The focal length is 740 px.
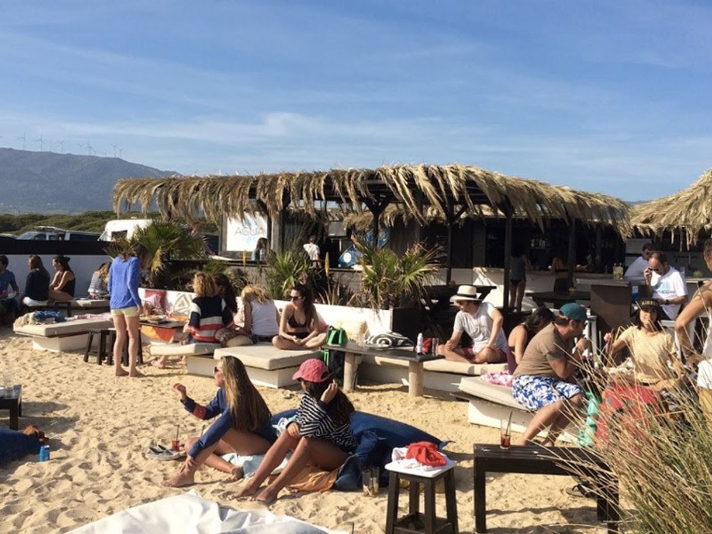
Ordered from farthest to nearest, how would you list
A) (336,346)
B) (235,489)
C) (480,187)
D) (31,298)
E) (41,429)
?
(31,298) → (480,187) → (336,346) → (41,429) → (235,489)

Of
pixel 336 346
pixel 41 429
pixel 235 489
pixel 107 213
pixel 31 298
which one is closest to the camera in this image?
pixel 235 489

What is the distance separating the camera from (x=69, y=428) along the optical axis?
6293mm

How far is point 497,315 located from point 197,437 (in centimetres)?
330

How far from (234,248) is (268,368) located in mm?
13839

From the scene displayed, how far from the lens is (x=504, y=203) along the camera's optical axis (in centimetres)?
1120

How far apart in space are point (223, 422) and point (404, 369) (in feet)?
11.0

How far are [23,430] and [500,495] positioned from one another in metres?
4.01

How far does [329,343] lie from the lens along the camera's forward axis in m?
7.92

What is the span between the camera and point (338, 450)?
16.5ft

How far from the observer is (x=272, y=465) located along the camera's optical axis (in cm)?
482

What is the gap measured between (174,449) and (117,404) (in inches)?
75.0

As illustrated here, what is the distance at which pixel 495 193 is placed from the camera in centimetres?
974

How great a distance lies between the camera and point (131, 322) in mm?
8523

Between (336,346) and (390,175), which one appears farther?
(390,175)

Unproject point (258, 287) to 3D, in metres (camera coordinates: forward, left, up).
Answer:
(10.44, 1.39, -0.29)

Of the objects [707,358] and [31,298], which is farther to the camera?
[31,298]

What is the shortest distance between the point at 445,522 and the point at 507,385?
7.86 feet

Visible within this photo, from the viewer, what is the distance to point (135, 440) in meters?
5.96

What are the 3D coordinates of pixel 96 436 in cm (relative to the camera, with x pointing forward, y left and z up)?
(604, 213, -139)

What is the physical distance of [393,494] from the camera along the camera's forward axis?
4.04m

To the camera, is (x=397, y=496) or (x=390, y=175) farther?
(x=390, y=175)

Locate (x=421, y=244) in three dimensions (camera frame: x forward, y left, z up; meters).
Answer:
(11.47, -1.03, 0.35)
